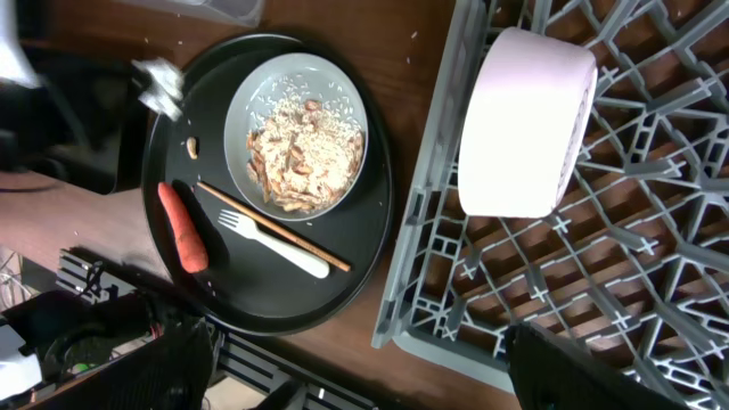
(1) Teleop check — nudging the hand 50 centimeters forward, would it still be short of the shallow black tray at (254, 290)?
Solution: No
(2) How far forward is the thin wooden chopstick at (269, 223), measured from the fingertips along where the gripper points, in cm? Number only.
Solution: 33.0
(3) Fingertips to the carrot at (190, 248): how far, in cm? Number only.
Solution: 43.9
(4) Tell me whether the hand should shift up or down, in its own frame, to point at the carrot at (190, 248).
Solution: down
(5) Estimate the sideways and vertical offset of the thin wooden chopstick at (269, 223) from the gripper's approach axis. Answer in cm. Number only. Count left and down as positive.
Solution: +11.5, +13.8
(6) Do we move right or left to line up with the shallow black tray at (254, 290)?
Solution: left
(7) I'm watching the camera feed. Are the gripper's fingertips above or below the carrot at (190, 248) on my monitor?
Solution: Below
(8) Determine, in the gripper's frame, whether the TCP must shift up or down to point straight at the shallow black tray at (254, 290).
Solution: down
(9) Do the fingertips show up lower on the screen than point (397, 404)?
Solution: No
